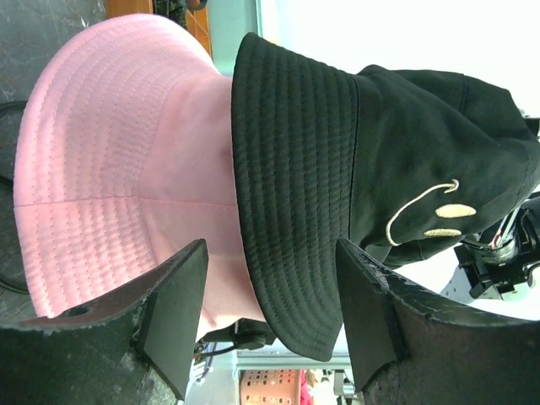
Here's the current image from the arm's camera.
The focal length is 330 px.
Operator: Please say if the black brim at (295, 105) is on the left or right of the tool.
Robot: right
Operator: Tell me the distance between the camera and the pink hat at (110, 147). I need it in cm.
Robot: 16.3
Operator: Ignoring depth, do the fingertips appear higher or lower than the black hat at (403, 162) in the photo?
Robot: lower
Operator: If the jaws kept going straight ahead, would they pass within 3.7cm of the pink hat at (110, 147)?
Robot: no
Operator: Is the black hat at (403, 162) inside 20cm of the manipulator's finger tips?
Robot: yes
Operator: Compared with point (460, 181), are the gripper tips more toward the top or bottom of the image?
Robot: bottom
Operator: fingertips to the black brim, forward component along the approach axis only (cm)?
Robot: 5.3
